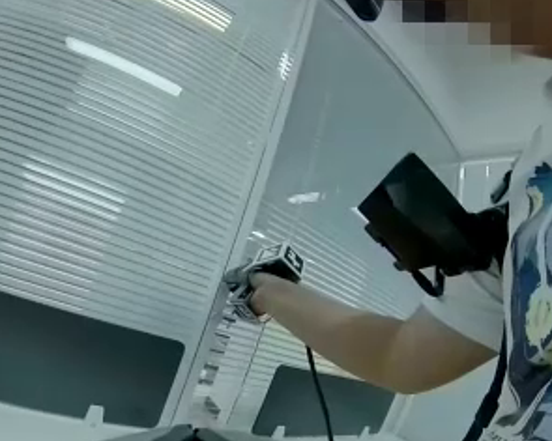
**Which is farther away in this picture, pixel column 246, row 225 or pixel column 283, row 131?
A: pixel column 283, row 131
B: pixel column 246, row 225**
A

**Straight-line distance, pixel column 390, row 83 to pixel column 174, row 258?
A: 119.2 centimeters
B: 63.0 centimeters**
A

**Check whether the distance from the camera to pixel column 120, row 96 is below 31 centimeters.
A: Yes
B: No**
B

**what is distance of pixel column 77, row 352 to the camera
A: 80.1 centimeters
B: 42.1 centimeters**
B

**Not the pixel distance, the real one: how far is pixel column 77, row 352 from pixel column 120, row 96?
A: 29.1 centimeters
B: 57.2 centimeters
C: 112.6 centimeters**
B

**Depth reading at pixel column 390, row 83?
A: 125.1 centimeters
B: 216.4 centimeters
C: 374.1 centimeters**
A

